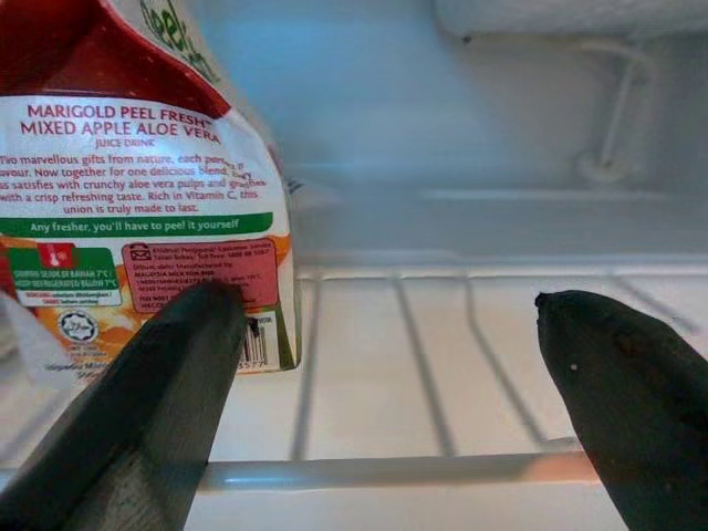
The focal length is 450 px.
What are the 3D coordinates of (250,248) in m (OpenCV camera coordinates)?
(-0.023, -0.003, 0.104)

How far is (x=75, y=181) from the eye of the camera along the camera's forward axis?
94 millimetres

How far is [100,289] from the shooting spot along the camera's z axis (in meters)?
0.105

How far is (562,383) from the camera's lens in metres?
0.092

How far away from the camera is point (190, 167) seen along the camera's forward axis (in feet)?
0.313

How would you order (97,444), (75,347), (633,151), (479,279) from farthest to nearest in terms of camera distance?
(633,151)
(479,279)
(75,347)
(97,444)

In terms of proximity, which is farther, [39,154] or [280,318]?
[280,318]

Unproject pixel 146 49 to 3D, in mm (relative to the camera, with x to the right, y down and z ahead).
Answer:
(-41, -43, 91)

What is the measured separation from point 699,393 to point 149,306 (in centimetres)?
10.7

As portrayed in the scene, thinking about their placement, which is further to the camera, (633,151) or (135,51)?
(633,151)

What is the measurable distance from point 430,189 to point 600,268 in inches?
5.28

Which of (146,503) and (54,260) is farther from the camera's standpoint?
(54,260)

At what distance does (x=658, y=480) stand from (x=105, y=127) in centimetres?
12.1

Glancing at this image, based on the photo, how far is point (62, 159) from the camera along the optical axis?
93mm

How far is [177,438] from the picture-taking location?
67 mm

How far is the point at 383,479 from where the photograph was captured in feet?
0.317

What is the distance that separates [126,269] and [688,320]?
20.0 cm

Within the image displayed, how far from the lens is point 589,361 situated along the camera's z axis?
82 mm

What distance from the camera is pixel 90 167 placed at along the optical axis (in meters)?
0.093

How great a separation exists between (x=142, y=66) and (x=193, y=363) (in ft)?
0.206

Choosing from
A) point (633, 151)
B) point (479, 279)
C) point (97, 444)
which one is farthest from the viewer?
point (633, 151)

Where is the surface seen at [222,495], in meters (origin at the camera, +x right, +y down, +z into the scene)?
(-0.026, 0.049, 0.092)
